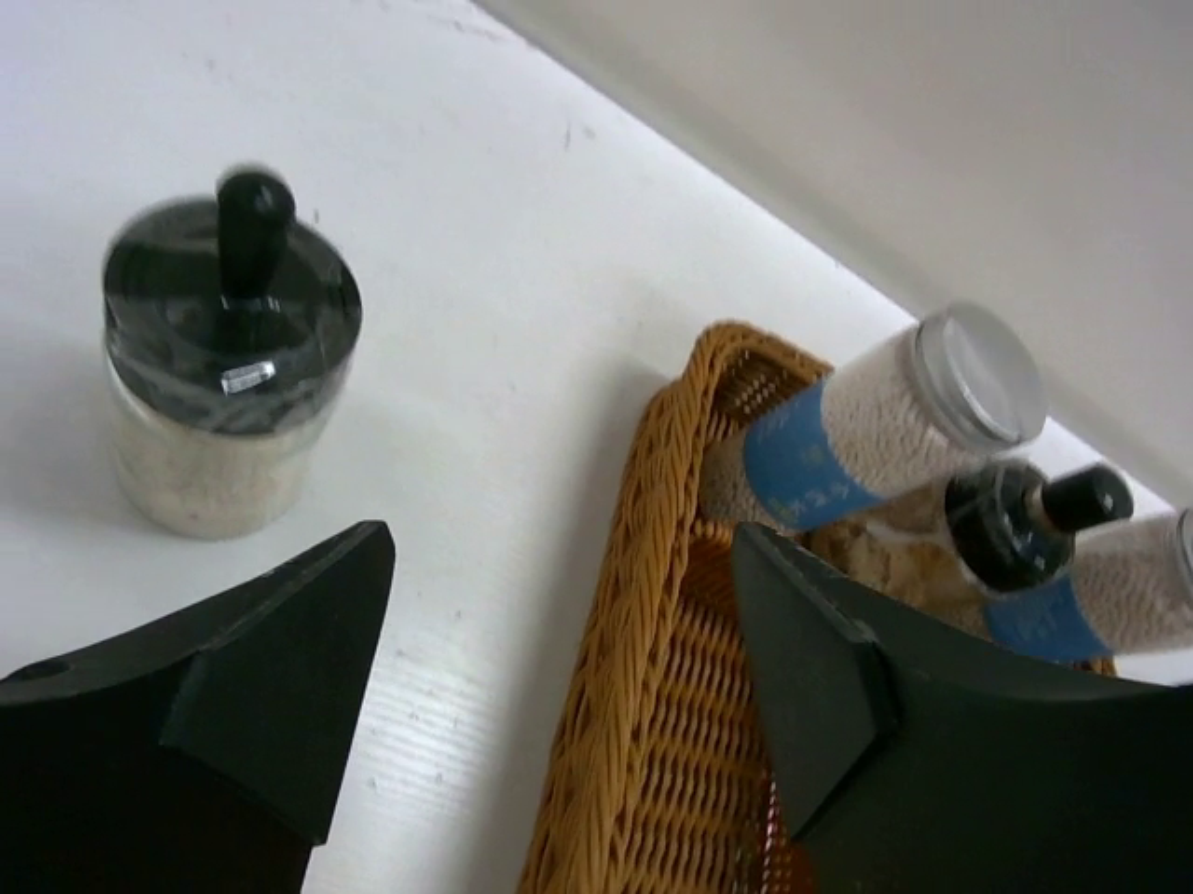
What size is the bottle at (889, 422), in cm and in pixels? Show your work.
Actual size: about 15.4 cm
Edge pixels: (704, 515), (1028, 354)
Apparent size = sqrt((1028 - 704)^2 + (515 - 354)^2) = 362 px
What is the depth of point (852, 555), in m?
0.36
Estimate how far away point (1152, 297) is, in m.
0.53
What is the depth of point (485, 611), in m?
0.30
